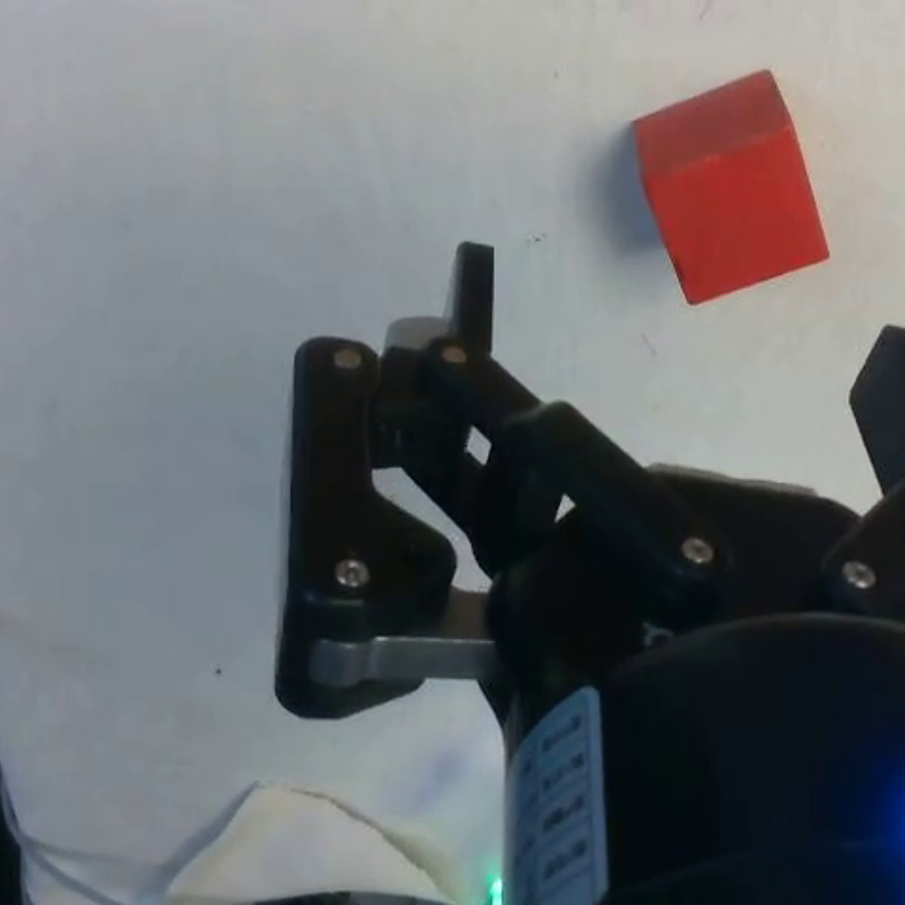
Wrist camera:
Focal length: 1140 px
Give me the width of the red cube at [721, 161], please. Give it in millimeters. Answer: Around 48 mm
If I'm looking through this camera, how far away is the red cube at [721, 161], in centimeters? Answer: Around 35.7 cm
